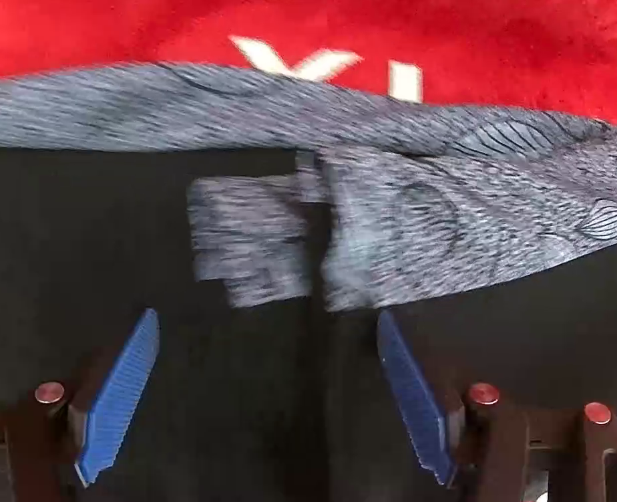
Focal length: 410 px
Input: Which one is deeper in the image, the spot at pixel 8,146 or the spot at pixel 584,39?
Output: the spot at pixel 584,39
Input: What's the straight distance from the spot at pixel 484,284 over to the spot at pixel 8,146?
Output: ~190 mm
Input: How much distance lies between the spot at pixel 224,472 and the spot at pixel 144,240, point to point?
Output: ~82 mm
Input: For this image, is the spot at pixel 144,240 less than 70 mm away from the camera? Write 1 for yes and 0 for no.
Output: 0
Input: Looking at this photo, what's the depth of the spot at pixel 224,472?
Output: ~118 mm
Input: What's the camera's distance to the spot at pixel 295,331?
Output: ~132 mm
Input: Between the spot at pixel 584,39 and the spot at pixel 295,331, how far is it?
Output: ~230 mm
